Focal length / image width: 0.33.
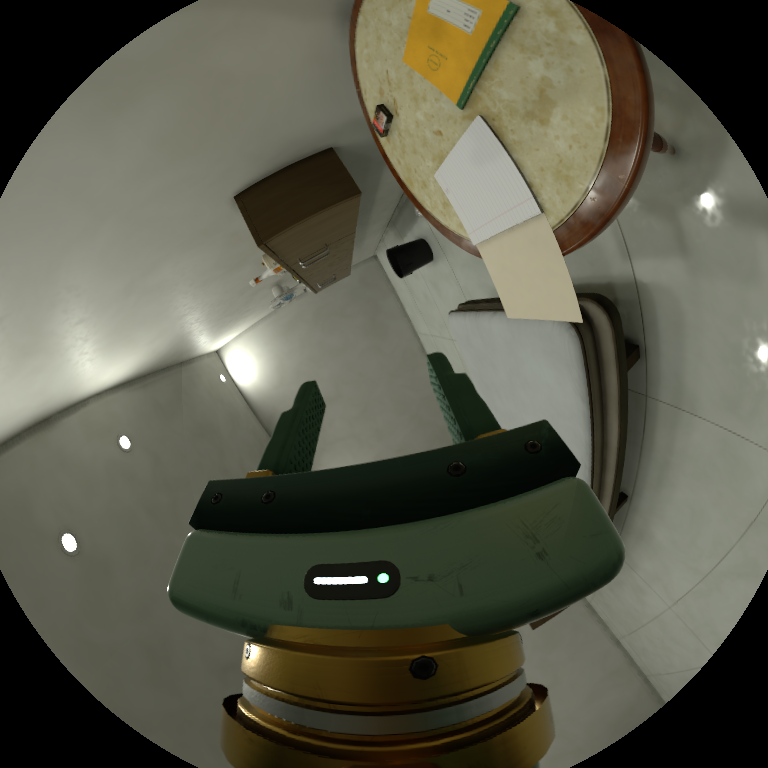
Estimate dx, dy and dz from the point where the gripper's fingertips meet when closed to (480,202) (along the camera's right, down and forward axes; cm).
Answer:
(15.1, -27.0, 14.6)

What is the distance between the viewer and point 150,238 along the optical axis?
18.97 inches

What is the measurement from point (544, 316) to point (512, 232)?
0.134 m

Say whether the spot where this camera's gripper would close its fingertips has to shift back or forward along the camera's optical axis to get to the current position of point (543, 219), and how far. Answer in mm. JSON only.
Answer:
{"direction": "forward", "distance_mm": 70}

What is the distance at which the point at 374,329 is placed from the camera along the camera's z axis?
132.30 inches

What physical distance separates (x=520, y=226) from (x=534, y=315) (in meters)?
0.144

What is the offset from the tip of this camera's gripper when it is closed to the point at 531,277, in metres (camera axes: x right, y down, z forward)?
(0.220, -0.153, 0.156)

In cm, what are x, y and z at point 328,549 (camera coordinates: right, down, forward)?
(-1.2, 3.4, 4.5)

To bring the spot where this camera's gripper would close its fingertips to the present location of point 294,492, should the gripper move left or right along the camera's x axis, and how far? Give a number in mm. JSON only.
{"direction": "left", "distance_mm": 18}

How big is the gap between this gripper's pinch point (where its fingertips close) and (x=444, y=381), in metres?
0.050

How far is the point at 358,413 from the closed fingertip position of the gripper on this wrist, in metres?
3.511

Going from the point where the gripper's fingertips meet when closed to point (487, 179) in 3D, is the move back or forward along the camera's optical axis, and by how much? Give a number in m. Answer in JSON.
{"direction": "forward", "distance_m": 0.099}

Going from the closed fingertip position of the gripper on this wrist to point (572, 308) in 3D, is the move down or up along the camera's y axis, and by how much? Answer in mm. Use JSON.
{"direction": "up", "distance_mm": 97}

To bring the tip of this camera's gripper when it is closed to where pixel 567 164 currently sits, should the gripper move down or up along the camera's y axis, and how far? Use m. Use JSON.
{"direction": "up", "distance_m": 0.216}

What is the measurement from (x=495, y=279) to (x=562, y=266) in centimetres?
16.5

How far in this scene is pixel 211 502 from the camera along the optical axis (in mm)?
61

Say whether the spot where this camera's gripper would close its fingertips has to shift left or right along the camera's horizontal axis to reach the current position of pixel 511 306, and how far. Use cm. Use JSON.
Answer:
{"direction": "right", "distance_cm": 23.0}

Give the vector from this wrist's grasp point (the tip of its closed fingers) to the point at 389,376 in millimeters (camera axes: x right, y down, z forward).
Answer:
(82, -102, 3399)

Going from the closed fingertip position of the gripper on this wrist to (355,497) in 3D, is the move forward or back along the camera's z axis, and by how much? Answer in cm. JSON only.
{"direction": "back", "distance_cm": 9.6}

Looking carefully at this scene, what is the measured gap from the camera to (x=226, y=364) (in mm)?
3156
